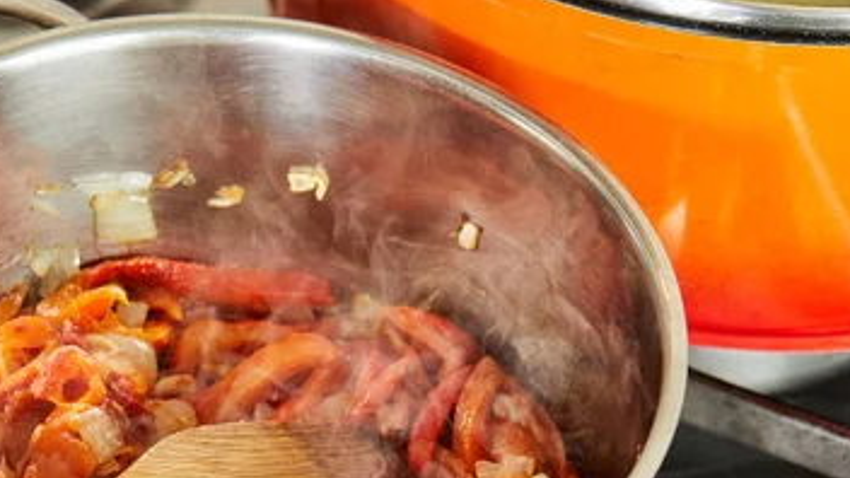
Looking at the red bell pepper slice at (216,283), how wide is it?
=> 1.0 centimeters
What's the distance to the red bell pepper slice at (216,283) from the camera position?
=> 81.7 centimeters
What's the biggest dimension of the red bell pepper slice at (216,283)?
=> 6.8 centimeters
